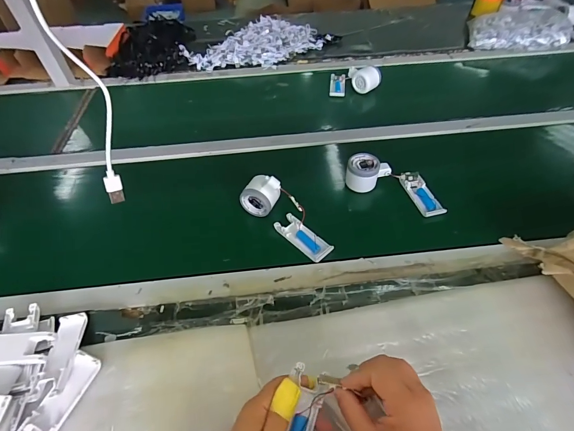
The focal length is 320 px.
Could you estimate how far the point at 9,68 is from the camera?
939mm

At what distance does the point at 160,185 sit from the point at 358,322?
24.15 inches

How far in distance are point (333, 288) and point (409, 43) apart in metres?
0.944

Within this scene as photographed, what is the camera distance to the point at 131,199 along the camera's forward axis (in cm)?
79.9

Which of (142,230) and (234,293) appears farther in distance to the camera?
(142,230)

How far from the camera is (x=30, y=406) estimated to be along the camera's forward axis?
14.95 inches

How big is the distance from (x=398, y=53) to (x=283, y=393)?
1.014 m

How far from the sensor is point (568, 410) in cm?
37.4

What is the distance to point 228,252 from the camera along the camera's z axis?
87.4 centimetres

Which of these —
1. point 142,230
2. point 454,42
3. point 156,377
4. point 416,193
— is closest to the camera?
point 156,377

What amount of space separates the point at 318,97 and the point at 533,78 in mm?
723

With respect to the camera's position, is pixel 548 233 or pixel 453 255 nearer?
pixel 453 255

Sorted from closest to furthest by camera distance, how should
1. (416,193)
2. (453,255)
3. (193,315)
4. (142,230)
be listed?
(193,315) → (453,255) → (416,193) → (142,230)

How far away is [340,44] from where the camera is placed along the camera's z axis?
105.9 cm

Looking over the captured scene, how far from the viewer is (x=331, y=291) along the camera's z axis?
18.87 inches

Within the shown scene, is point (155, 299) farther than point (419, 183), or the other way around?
point (419, 183)

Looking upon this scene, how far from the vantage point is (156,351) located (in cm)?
41.8

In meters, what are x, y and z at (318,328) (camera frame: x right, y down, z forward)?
(0.043, 0.156, 0.444)

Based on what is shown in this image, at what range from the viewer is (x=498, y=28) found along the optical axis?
95.5 centimetres

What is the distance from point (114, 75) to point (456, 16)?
117.3cm

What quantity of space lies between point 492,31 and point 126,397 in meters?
1.245

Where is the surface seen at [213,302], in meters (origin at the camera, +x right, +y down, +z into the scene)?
(-0.107, 0.128, 0.474)

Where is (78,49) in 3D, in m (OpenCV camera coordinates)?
(-0.597, -0.477, 0.926)
